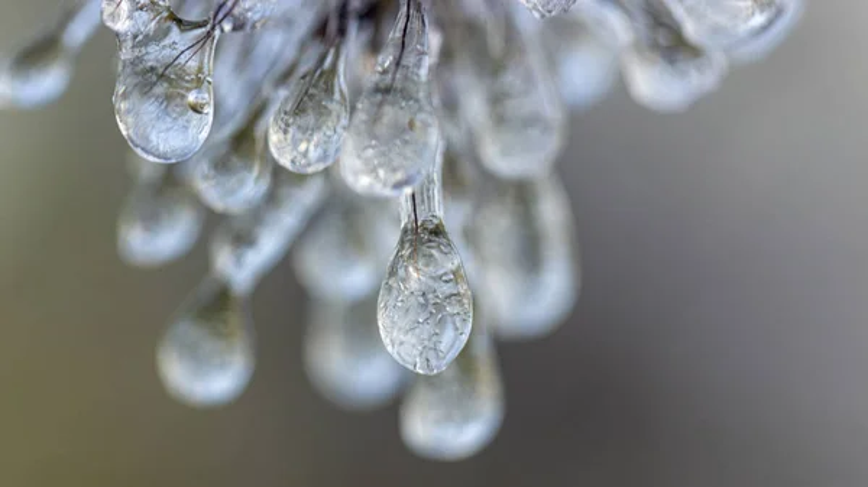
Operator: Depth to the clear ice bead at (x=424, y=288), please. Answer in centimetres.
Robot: Approx. 8.4 cm.
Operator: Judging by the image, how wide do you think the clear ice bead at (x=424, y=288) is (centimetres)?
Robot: Approx. 0.5 cm.
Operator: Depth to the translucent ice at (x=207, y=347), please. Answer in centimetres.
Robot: Approx. 10.4 cm.
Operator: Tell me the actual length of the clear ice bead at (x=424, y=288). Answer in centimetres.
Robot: Approx. 1.2 cm.
